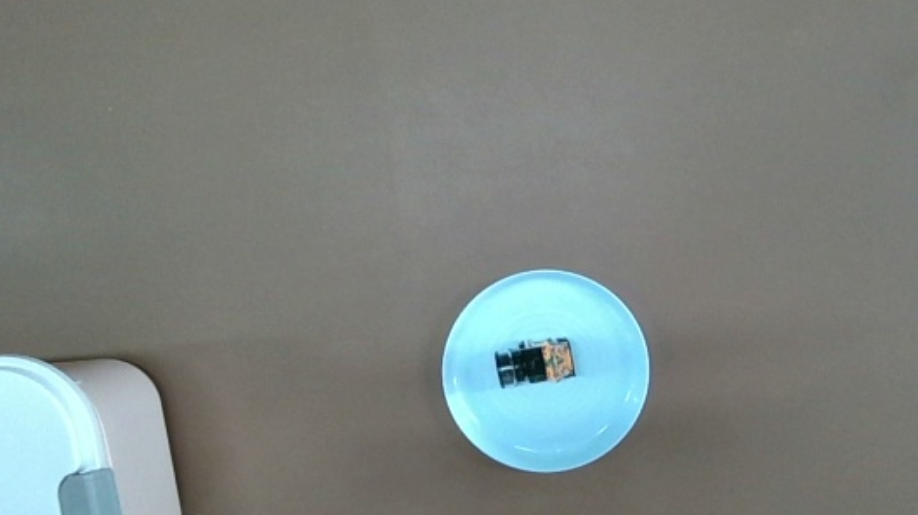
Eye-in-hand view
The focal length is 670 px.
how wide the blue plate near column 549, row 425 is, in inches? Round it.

Around 7 in, I'd say.

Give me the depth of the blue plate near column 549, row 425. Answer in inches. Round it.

I'd estimate 25 in.

